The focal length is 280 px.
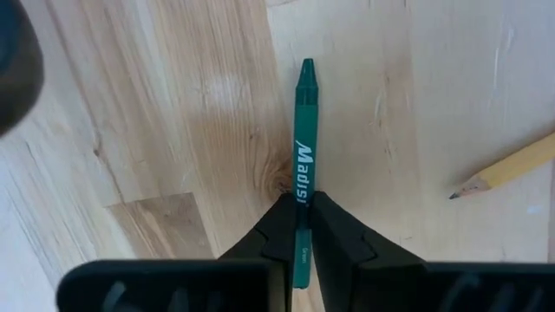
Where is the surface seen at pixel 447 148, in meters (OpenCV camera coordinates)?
(0.053, -0.003, 0.088)

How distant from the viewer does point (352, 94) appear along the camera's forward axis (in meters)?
0.087

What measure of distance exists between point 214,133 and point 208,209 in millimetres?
30

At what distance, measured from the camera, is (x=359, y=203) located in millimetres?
98

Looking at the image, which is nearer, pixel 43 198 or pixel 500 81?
pixel 500 81

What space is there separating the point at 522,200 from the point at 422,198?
0.031 meters

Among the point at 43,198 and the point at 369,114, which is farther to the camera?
the point at 43,198

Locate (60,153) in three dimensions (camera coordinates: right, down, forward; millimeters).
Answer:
(-83, -2, 105)

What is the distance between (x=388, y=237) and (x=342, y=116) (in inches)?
1.86

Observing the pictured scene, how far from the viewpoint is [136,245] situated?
0.114 metres

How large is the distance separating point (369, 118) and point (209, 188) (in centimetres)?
6.1

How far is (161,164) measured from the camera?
0.102 meters

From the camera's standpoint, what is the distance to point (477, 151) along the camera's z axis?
8.8 centimetres

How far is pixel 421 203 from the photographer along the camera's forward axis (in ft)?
0.312

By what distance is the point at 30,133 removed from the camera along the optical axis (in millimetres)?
104

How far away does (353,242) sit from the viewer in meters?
0.068

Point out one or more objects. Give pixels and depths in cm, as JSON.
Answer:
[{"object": "pale wooden table", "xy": [156, 130], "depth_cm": 9.8}, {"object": "yellow pencil", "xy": [508, 166], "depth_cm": 8.8}]
